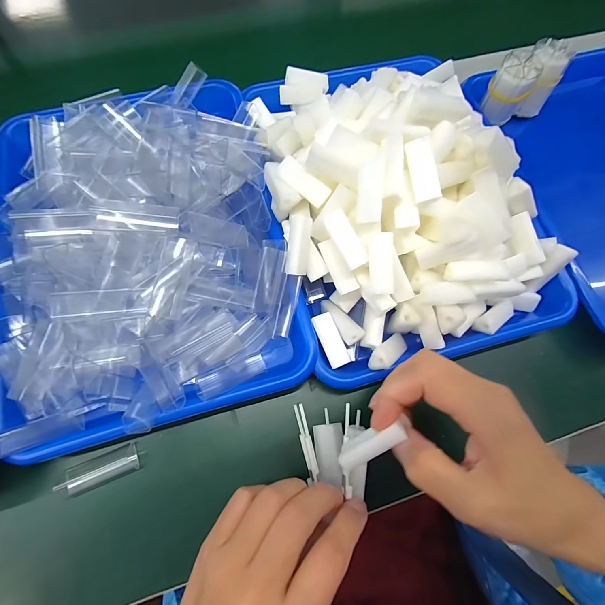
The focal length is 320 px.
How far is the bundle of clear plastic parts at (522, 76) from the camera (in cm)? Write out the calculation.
Endpoints: (553, 38), (495, 125)
Real size ≈ 11.5 cm
Size in the image = √((553 - 495)² + (125 - 38)²) = 105 px
Distance = focal length · real size / size in the image = 320 · 11.5 / 105 = 35.0 cm
